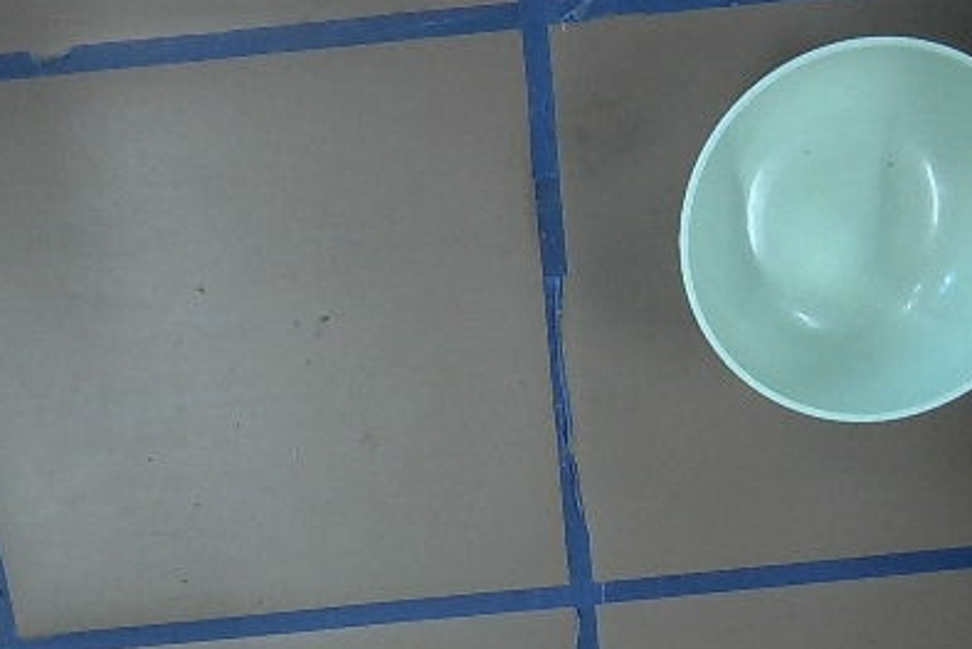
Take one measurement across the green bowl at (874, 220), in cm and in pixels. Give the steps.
Actual size ≈ 13.6 cm
Edges: (872, 38), (872, 420)
Size in pixels = 420 − 38 = 382 px
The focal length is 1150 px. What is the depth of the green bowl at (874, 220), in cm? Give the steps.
Distance from the camera = focal length × actual size / size in pixels = 1150 × 13.6 / 382 = 40.9 cm
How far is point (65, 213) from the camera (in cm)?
45.0
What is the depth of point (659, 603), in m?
0.492
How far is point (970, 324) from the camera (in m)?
0.429
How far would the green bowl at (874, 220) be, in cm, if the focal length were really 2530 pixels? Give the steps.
Distance from the camera = focal length × actual size / size in pixels = 2530 × 13.6 / 382 = 90.1 cm
